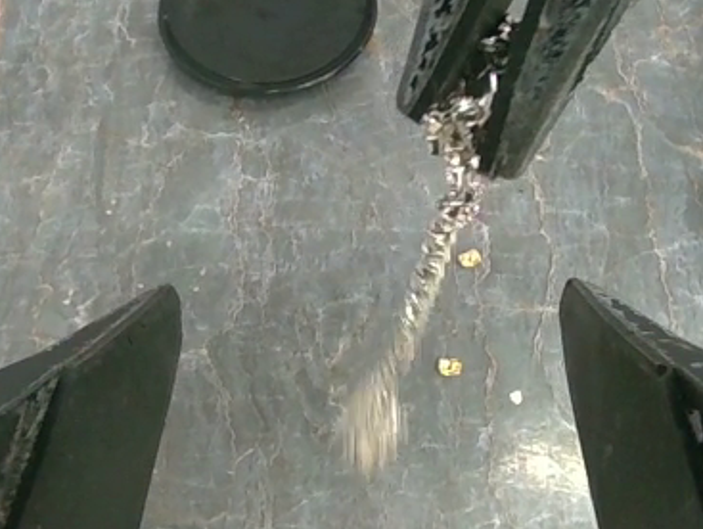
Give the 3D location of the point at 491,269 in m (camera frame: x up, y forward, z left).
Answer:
(-0.003, 0.450, -0.084)

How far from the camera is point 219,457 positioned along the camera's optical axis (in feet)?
1.340

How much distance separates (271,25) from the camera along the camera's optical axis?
51.1cm

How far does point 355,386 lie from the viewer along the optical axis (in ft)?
1.387

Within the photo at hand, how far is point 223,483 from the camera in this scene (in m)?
0.403

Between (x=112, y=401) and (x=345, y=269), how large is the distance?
0.338m

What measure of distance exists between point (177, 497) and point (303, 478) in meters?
0.066

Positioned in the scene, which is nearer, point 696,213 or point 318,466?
point 318,466

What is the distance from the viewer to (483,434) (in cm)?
41.2

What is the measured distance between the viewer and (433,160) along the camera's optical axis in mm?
481

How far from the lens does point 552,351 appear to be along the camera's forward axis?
1.406ft

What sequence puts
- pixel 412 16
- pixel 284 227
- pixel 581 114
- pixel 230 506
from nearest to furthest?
pixel 230 506, pixel 284 227, pixel 581 114, pixel 412 16

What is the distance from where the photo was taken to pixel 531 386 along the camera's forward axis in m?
0.421

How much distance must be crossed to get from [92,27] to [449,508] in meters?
0.397

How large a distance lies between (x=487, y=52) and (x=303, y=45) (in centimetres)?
43.1

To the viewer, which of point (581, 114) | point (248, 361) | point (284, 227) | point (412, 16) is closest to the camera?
point (248, 361)

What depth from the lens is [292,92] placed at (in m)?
0.502

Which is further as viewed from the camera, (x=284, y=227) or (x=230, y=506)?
(x=284, y=227)

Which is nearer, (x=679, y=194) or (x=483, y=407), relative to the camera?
(x=483, y=407)

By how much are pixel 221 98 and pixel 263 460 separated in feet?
0.781

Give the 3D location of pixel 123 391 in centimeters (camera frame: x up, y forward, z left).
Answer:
(-2.0, 11.9, 3.5)

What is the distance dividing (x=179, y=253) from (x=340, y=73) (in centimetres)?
16.5

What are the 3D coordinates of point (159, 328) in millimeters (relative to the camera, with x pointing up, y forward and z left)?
(-12, 139, 35)
